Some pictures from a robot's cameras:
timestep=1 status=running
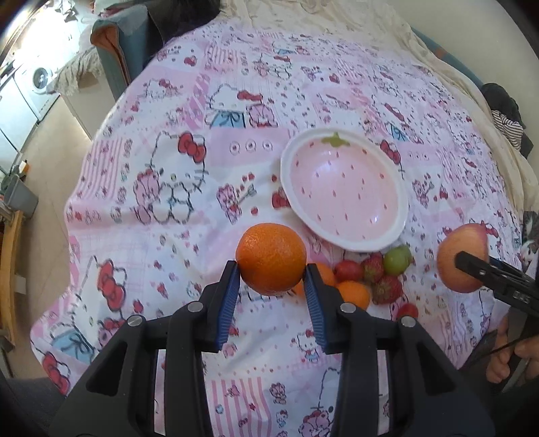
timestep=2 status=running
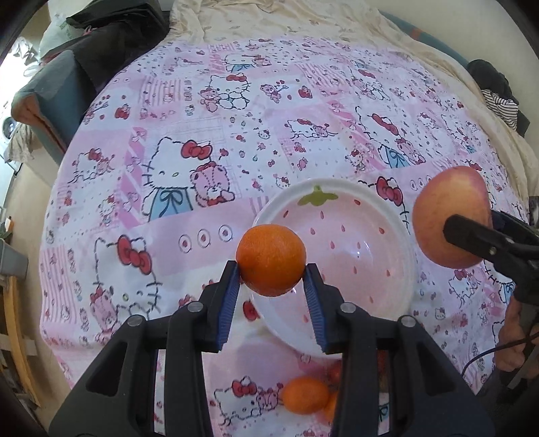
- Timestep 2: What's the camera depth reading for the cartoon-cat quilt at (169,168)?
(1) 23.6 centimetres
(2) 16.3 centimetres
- (1)
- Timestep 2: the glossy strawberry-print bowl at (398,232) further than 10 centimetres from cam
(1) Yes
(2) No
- (1)
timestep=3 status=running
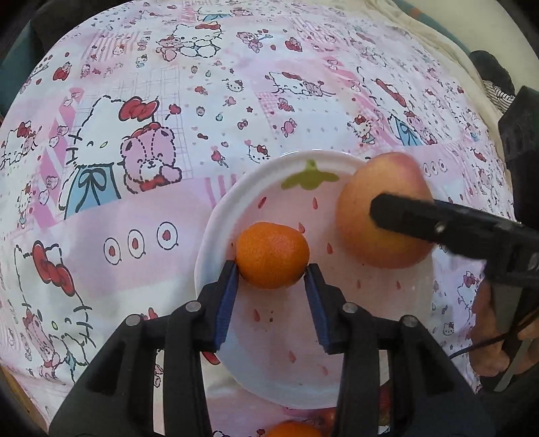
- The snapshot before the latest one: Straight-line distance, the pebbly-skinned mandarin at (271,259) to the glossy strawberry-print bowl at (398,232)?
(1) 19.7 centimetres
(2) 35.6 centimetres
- (1)
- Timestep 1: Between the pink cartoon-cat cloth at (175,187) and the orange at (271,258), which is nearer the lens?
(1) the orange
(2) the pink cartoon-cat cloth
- (1)
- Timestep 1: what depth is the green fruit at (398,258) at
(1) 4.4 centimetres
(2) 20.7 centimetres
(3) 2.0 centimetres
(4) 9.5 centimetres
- (2)
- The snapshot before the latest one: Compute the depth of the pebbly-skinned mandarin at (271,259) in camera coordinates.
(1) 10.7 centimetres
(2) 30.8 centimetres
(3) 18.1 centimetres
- (1)
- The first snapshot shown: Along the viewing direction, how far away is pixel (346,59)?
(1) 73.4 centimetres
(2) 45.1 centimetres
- (2)
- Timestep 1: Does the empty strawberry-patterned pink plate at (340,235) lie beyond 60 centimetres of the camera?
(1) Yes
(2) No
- (2)
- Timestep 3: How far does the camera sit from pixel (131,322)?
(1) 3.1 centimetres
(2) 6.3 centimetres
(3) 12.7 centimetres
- (2)
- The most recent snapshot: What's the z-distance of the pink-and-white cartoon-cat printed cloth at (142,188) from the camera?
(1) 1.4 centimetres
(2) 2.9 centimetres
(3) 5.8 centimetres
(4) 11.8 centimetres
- (4)
